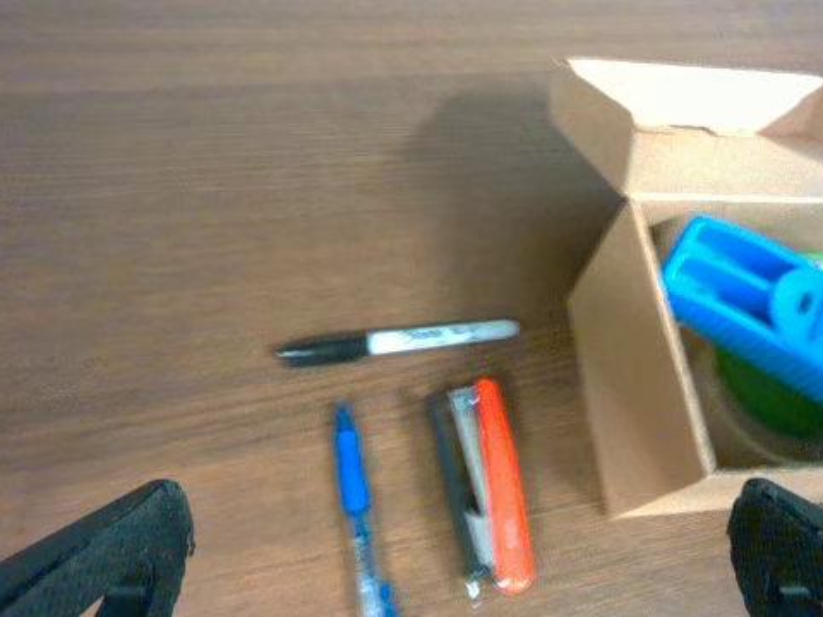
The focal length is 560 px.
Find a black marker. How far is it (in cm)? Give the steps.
Location: (336, 348)
Opposite edges: (278, 357), (516, 323)
Size in the image = sqrt((516 - 278)^2 + (357 - 323)^2) = 240 px
Physical size: about 13.5 cm
Depth = focal length * physical size / size in the image = 560 * 13.5 / 240 = 31.5 cm
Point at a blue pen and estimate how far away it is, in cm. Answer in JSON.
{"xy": [374, 590], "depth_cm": 25.8}
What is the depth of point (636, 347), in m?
0.261
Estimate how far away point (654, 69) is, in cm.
36.5
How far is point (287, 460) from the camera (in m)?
0.285
